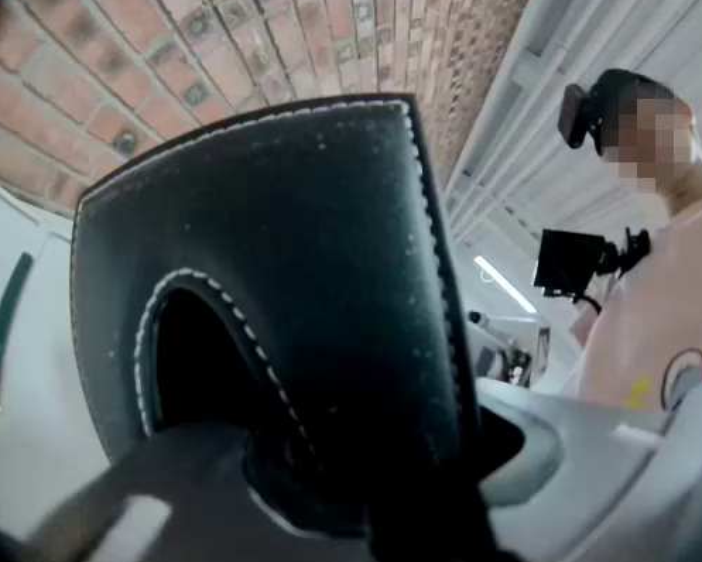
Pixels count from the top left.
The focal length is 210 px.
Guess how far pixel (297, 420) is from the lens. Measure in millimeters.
73 millimeters
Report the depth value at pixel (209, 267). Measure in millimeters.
69 millimeters
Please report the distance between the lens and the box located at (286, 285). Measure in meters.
0.070 meters
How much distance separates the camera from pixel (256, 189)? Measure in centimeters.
6.8 centimeters
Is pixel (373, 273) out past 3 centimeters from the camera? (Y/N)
Y
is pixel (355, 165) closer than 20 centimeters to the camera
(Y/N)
Y
